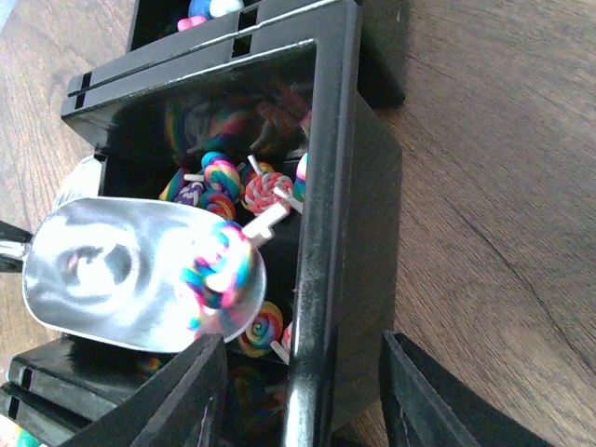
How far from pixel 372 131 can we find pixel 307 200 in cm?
4.3

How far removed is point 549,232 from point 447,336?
5.1 cm

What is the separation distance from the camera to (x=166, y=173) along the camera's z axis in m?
0.22

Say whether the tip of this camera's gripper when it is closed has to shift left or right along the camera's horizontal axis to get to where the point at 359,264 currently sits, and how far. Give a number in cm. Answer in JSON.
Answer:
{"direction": "right", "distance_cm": 1.7}

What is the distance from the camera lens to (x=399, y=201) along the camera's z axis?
151 millimetres

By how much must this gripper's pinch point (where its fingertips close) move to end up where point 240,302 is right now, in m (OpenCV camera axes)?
(-0.021, -0.007, 0.033)

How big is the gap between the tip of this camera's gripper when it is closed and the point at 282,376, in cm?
6.7

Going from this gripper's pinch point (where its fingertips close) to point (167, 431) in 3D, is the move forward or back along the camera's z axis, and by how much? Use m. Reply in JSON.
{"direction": "back", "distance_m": 0.038}

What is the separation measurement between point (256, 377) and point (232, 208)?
81 millimetres

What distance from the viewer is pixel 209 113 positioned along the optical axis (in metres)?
0.14

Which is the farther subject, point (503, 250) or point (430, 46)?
point (430, 46)

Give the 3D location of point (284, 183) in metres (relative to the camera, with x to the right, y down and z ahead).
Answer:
(-0.006, -0.019, 0.176)

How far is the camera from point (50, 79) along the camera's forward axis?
368 mm

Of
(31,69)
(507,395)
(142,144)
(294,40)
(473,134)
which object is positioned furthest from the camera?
(31,69)

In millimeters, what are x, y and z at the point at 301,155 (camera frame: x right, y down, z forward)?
(2, -32, 173)

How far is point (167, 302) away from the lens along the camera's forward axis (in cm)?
13.6

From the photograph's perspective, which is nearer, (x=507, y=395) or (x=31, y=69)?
(x=507, y=395)

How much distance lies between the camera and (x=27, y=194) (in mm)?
349

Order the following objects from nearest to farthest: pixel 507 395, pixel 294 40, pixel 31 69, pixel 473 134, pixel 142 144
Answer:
1. pixel 294 40
2. pixel 507 395
3. pixel 473 134
4. pixel 142 144
5. pixel 31 69

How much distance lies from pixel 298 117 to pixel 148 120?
2.60 inches

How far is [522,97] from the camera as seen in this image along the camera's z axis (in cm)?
13.6

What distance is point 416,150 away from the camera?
154 millimetres

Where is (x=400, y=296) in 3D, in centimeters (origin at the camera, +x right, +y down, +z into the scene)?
(4.2, 3.0, 14.7)

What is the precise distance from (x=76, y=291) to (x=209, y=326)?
0.234 feet

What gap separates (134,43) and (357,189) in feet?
0.60

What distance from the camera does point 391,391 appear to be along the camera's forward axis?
0.277 feet

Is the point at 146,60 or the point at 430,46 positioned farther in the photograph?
the point at 430,46
